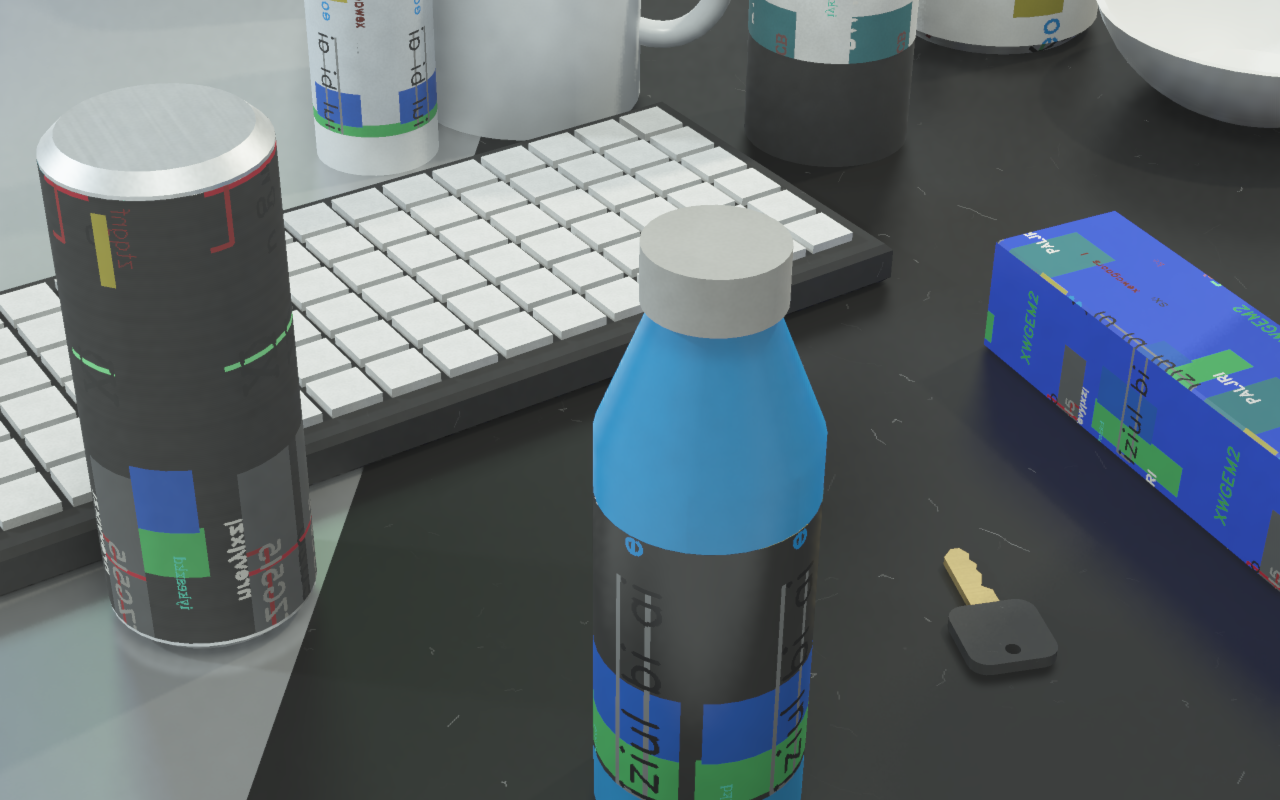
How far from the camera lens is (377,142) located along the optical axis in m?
0.734

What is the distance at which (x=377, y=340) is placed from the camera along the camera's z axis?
61.7cm

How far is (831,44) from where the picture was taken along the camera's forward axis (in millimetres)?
724

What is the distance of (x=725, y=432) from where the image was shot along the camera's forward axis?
0.410m

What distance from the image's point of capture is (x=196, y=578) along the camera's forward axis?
0.509m

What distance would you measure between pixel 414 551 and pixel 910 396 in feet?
0.528

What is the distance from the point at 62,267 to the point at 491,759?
151 millimetres

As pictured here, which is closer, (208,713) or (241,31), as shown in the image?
(208,713)

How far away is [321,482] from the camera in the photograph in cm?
58.7

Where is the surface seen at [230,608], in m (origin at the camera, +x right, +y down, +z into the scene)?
(-0.101, 0.051, 0.517)

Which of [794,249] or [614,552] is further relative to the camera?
[794,249]

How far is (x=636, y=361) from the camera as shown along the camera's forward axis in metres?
0.417

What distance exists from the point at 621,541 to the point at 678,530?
0.016 metres

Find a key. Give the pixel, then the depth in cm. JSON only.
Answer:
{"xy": [995, 625], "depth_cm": 53.2}

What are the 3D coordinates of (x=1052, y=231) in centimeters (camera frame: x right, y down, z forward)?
(12.5, -5.1, 63.4)

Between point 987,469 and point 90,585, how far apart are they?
248mm

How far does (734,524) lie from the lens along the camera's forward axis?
1.367 ft

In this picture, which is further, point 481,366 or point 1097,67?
point 1097,67
